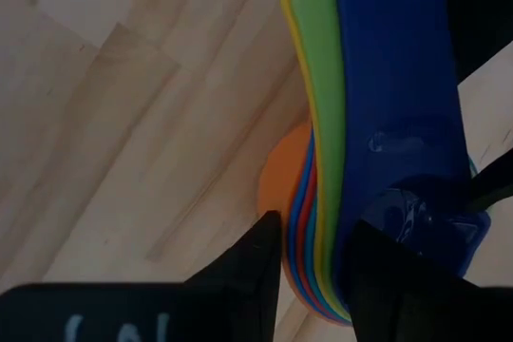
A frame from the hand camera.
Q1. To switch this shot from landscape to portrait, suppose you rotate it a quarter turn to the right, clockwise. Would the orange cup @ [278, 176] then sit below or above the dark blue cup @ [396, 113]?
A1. above

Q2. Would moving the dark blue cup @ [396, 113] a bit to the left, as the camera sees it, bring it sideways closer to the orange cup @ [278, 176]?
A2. yes

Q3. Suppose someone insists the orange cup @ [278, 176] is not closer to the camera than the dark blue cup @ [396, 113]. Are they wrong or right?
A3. right

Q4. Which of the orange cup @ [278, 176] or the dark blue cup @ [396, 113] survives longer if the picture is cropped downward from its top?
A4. the orange cup

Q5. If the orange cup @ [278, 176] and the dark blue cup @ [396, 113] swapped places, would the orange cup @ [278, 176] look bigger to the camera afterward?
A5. yes

